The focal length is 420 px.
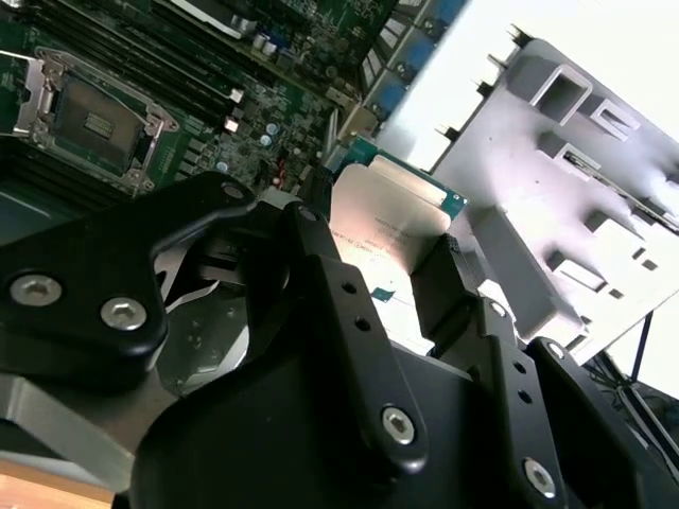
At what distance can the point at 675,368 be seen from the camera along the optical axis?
147.2 cm

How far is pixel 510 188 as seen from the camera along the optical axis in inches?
13.68

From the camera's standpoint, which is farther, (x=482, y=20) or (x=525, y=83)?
(x=525, y=83)

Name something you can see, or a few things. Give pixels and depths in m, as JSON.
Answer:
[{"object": "green motherboard", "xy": [266, 118], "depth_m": 0.306}, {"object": "cpu", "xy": [392, 205], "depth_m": 0.142}]

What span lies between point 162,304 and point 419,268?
10.4 cm

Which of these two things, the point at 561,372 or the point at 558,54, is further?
the point at 558,54

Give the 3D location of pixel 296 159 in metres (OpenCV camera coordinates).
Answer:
(-0.032, -0.070, 0.319)

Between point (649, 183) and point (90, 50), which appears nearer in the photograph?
point (90, 50)

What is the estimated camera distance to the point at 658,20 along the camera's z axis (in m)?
0.284

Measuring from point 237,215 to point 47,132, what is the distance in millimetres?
292

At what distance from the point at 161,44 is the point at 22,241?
261 mm

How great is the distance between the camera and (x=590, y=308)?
42.0cm

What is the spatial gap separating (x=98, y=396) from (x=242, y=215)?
5.3 cm

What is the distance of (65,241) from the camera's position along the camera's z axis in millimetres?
73

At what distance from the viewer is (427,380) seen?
0.281ft

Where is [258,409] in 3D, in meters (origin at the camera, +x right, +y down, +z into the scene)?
(-0.012, 0.024, 0.064)

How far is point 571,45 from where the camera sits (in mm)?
291

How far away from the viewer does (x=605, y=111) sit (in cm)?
29.6
